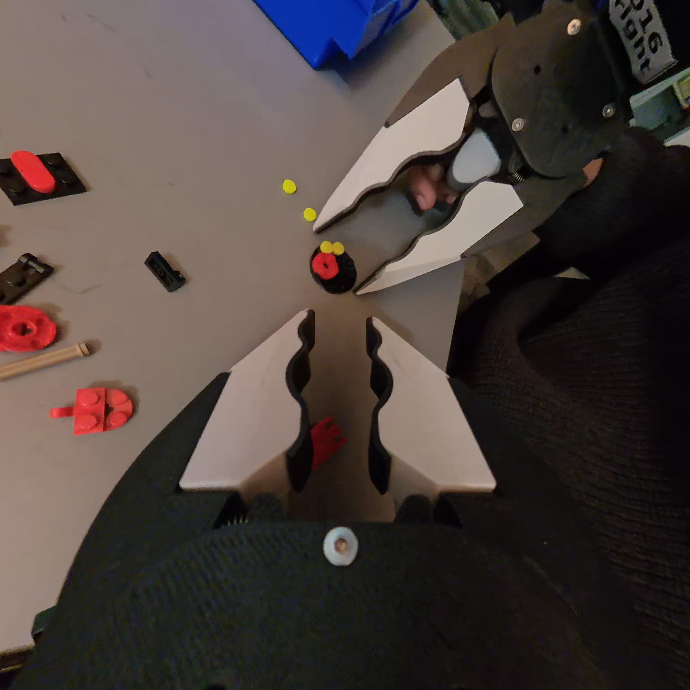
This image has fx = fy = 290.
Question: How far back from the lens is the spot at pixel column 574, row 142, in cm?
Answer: 14.6 centimetres, roughly.

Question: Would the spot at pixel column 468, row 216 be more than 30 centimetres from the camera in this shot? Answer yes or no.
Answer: No.

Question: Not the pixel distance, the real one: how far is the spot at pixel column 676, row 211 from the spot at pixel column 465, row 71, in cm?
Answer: Roughly 22.5 centimetres.

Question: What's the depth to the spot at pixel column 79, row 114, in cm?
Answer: The camera is 13.1 centimetres from the spot at pixel column 79, row 114.

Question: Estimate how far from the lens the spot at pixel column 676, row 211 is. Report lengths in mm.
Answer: I'd say 233 millimetres.

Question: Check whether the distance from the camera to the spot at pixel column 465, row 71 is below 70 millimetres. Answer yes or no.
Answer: No.

